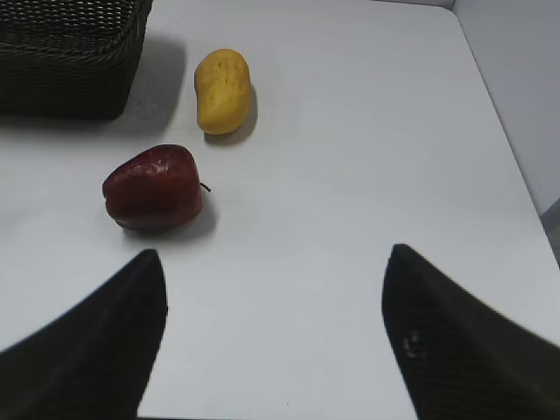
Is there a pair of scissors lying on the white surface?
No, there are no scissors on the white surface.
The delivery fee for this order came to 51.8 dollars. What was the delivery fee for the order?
The delivery fee was 51.8 dollars.
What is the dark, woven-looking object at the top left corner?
It looks like a black woven basket.
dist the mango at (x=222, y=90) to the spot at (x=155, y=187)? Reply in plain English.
The distance of the mango at (x=222, y=90) from the spot at (x=155, y=187) is about 147 mm.
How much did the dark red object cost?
Can't tell from the photo.
